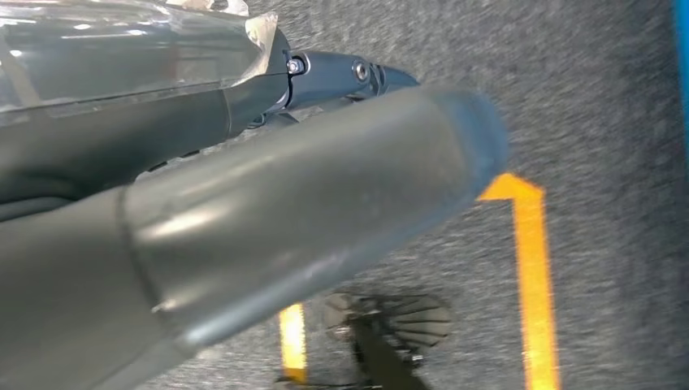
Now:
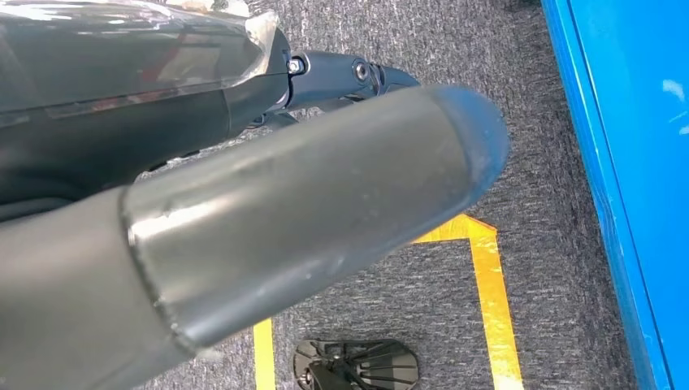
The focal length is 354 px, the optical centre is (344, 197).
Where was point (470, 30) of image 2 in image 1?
out of view
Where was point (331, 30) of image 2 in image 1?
out of view
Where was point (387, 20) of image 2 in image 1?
out of view
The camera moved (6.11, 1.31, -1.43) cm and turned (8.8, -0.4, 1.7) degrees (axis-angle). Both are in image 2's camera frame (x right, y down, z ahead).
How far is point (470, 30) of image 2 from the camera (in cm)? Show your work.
Same point in image 1: out of view, so can't triangulate
Estimated depth ≈ 50.8 cm
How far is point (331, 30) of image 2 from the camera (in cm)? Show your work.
Same point in image 1: out of view, so can't triangulate
Estimated depth ≈ 57.1 cm
